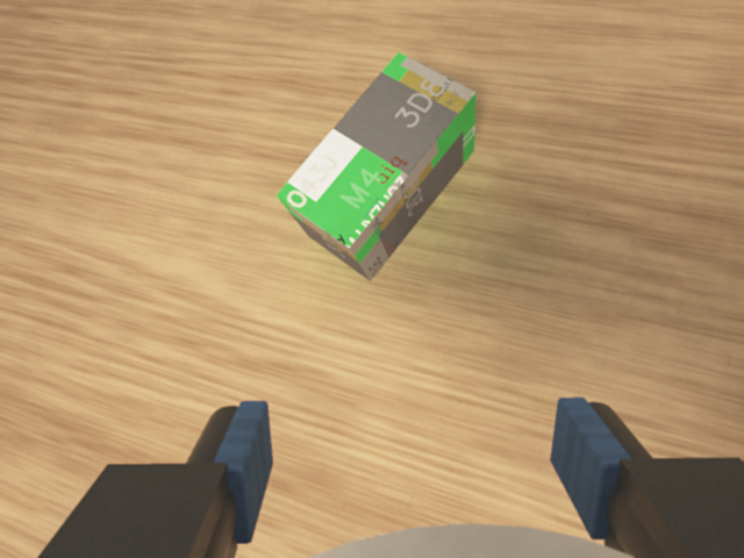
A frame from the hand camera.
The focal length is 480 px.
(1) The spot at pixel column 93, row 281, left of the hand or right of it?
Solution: left
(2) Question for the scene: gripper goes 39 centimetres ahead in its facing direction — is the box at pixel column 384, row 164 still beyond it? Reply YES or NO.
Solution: NO
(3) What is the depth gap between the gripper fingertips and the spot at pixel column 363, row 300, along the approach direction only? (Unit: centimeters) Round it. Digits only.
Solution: 20
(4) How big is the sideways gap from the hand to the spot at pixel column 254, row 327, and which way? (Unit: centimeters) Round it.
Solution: 9 left
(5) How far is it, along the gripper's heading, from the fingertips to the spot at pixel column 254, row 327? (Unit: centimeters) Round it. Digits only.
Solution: 20
